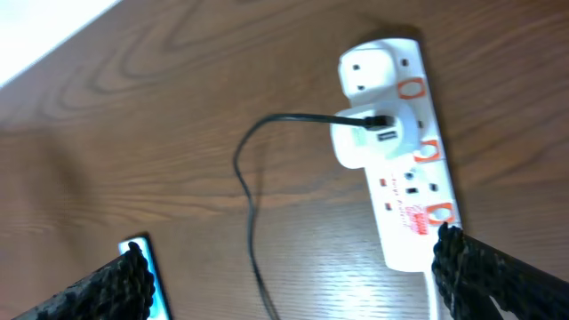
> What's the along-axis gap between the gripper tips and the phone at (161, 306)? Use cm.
approximately 23.6 centimeters
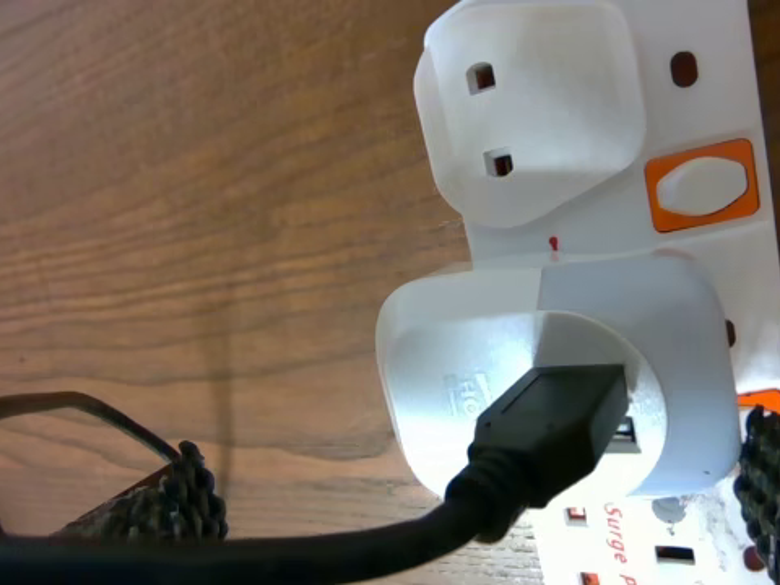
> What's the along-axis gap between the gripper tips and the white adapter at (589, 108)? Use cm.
approximately 3.9 centimeters
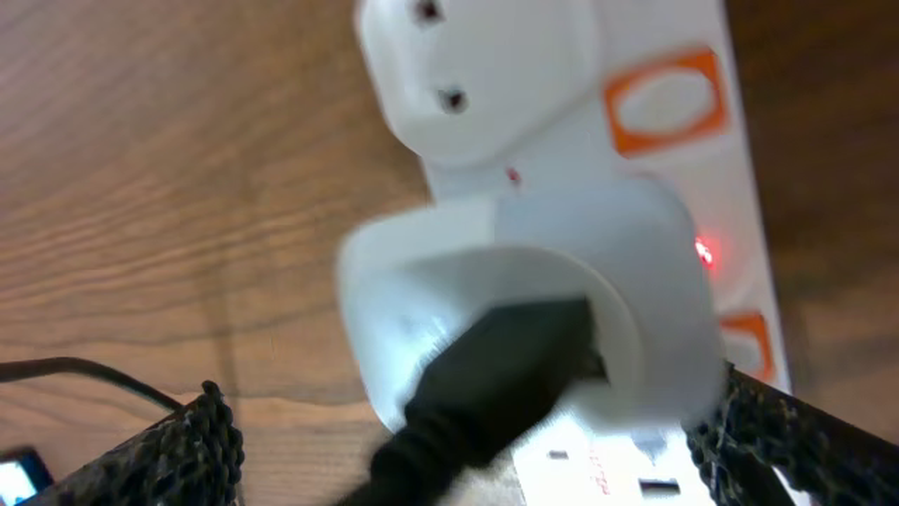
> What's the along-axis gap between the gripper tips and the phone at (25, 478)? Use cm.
approximately 14.0 centimeters
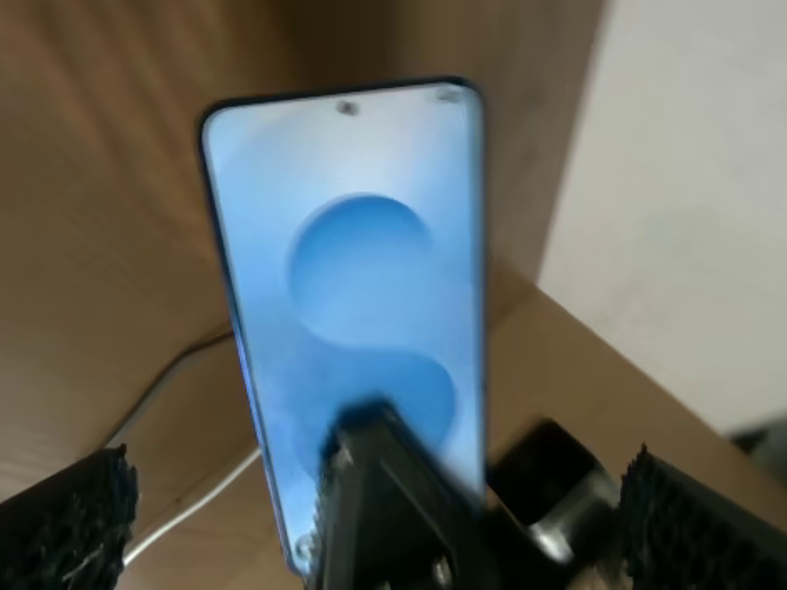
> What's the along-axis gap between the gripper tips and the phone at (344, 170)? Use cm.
approximately 7.0 centimeters
